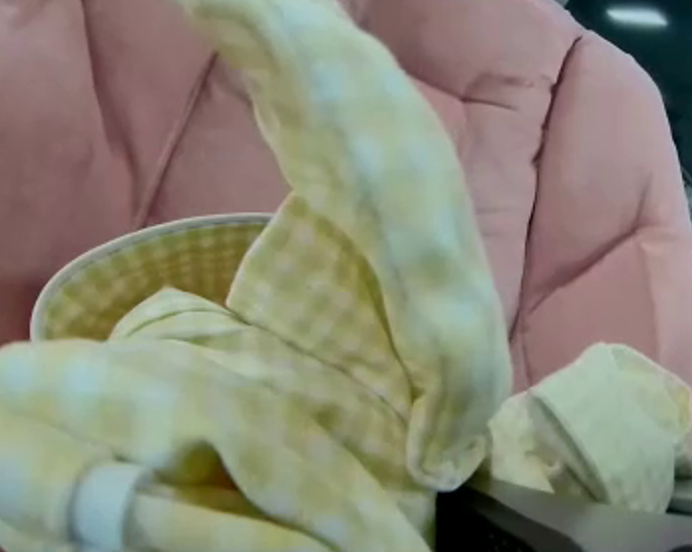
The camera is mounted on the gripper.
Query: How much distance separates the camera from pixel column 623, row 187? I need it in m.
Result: 0.247 metres
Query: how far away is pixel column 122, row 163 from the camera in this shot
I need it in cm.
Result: 16.4 centimetres
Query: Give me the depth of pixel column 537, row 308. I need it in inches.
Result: 11.3 inches
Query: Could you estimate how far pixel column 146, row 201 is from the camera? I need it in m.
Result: 0.186 metres
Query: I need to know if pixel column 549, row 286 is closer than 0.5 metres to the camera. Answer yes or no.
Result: Yes
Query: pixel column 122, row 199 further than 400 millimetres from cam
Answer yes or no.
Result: No
